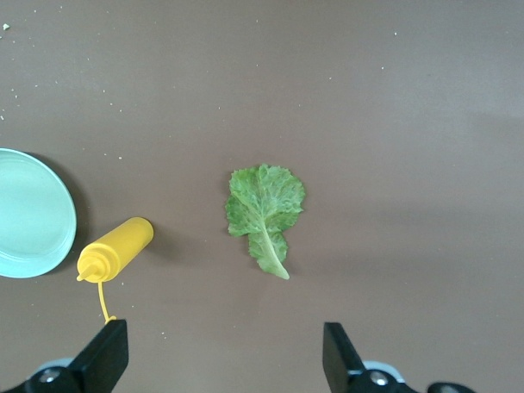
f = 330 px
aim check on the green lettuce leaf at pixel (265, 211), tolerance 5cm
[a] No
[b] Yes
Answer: [b]
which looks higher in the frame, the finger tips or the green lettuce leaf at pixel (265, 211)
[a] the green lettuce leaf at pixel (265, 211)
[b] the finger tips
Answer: [a]
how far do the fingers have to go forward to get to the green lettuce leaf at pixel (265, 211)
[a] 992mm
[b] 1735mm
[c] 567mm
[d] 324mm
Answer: [d]
